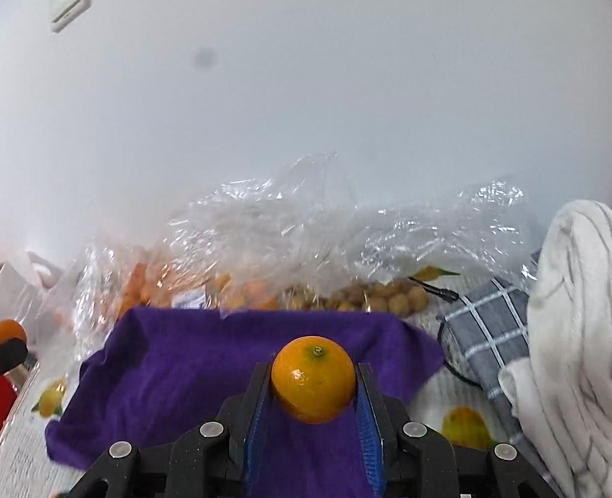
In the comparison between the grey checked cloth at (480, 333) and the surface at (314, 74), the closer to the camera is the grey checked cloth at (480, 333).
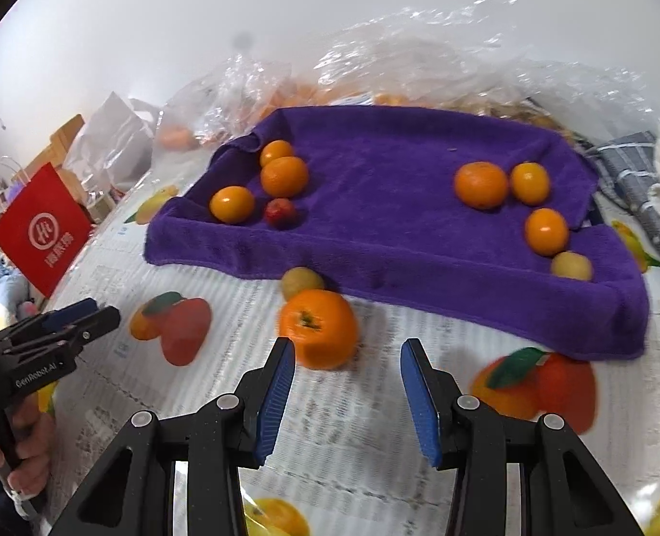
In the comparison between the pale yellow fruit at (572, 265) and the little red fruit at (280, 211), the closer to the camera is the pale yellow fruit.
